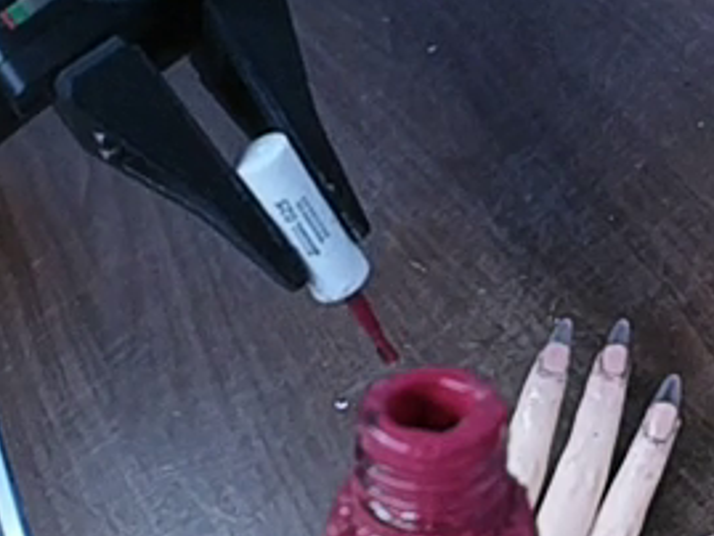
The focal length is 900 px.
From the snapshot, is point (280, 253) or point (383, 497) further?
point (280, 253)

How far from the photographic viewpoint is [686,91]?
0.389 metres

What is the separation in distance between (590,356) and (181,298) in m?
0.192

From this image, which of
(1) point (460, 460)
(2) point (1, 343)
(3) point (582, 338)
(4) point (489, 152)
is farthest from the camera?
(2) point (1, 343)

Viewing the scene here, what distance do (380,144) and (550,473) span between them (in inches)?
7.68

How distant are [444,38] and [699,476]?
0.260 meters

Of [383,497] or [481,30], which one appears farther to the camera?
[481,30]

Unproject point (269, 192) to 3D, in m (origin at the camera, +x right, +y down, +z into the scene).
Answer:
(-0.021, -0.018, 0.213)

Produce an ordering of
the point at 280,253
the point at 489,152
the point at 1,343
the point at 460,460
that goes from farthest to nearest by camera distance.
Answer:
the point at 1,343 → the point at 489,152 → the point at 280,253 → the point at 460,460

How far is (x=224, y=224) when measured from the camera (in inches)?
8.56

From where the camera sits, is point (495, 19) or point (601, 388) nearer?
point (601, 388)

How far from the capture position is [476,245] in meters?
0.386

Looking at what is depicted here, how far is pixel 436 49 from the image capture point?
1.487 feet

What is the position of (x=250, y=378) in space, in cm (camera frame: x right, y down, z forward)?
(-4.6, 4.8, 38.7)

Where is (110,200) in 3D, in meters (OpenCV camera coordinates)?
(-0.133, -0.034, 0.473)

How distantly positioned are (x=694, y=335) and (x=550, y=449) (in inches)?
3.17

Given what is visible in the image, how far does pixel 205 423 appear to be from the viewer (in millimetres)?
383

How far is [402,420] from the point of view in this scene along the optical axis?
72mm

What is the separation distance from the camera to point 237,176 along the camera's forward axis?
213 millimetres

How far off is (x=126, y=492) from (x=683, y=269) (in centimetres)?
25.2

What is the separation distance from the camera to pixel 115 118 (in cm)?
19.9

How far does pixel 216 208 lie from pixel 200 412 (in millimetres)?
193

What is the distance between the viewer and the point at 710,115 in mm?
378
